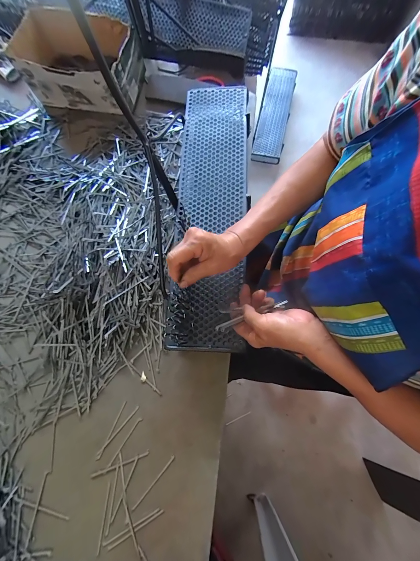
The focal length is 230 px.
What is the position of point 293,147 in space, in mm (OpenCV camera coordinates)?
(428, -677, 1171)

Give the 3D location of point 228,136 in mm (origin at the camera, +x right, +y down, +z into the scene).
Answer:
(40, -318, 509)

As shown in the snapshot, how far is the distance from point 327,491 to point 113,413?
35.66 inches

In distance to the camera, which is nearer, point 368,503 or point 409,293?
point 409,293

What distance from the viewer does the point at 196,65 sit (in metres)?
0.661

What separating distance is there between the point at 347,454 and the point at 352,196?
1.083 m

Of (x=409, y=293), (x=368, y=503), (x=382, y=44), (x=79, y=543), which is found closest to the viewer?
(x=409, y=293)

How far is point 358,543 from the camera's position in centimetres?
84.1

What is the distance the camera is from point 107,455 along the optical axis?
1.413 feet

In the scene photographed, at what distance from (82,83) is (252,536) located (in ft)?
4.882

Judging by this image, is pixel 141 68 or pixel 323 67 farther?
pixel 323 67

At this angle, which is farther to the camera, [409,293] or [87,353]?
[87,353]

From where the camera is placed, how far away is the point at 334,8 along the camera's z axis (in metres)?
1.258

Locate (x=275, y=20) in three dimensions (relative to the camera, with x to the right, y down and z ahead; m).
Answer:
(0.222, -0.875, 0.773)

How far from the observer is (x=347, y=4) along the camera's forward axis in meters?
1.236

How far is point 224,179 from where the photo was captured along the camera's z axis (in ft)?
1.588

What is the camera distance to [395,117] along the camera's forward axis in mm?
204

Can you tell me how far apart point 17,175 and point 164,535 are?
33.62 inches

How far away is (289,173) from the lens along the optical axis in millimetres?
352

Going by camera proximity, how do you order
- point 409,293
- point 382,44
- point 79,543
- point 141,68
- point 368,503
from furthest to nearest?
point 382,44 → point 368,503 → point 141,68 → point 79,543 → point 409,293

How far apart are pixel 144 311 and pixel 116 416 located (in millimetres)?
207

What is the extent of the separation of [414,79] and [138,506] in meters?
0.687

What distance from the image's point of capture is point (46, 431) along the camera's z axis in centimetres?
44.1
